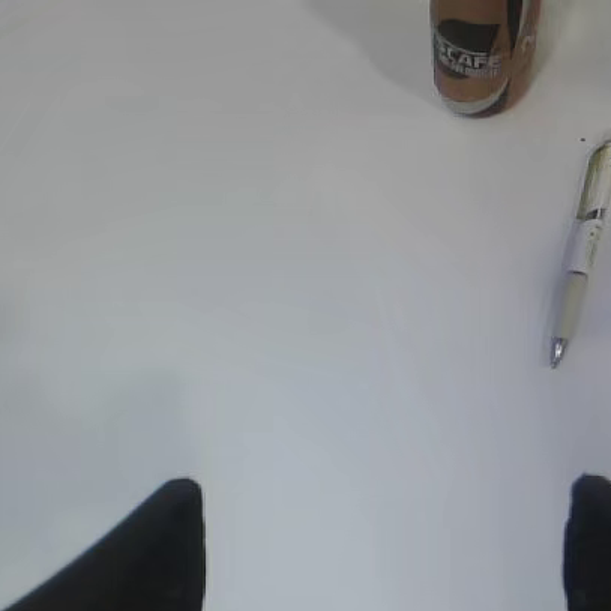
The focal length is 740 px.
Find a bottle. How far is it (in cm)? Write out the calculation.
Pixel: (484, 38)
Endpoints: (434, 58), (532, 58)
Size in pixels = 532 − 434 = 98 px
True size ≈ 5.3 cm
Distance from the camera = focal length × true size ÷ size in pixels = 740 × 5.3 ÷ 98 = 40.0 cm
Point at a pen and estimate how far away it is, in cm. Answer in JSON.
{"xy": [604, 161], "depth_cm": 42.2}
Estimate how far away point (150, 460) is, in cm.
41.8
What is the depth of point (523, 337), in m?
0.411
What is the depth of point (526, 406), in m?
0.401
